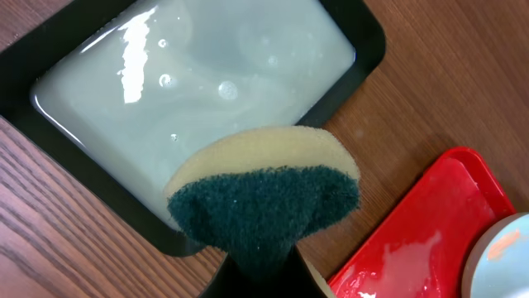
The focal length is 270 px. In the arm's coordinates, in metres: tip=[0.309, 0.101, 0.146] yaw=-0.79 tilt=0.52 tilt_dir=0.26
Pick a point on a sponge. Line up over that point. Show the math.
Sponge: pixel (263, 189)
Going straight down, the gripper lands at: (262, 244)
Gap right in the image ≈ -0.007 m
Gap up in the image ≈ 0.024 m
Image right, in the arm's axes = (cos(yaw), sin(yaw)) = (cos(-0.79), sin(-0.79)) = (0.704, -0.710)
Image up, in the arm's axes = (-sin(yaw), cos(yaw)) = (0.710, 0.704)
Move = gap right × image right + gap up × image up = -0.007 × (0.704, -0.710) + 0.024 × (0.710, 0.704) = (0.012, 0.022) m
New position = tip + move = (0.309, 0.101) + (0.012, 0.022) = (0.321, 0.123) m
Distance to move = √(0.012² + 0.022²) = 0.025 m
Lined up to begin with (within 0.02 m)? 0.025 ≥ 0.02, so no
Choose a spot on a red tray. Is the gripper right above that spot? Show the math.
Red tray: pixel (407, 264)
Going straight down, the gripper lands at: (262, 244)
Gap right in the image ≈ 0.222 m
Gap up in the image ≈ -0.100 m
Image right, in the arm's axes = (cos(yaw), sin(yaw)) = (cos(-0.79), sin(-0.79)) = (0.704, -0.710)
Image up, in the arm's axes = (-sin(yaw), cos(yaw)) = (0.710, 0.704)
Move = gap right × image right + gap up × image up = 0.222 × (0.704, -0.710) + (-0.100) × (0.710, 0.704) = (0.085, -0.228) m
New position = tip + move = (0.309, 0.101) + (0.085, -0.228) = (0.394, -0.127) m
Distance to move = √(0.085² + (-0.228)²) = 0.243 m
Lined up (within 0.02 m)? 0.243 ≥ 0.02, so no
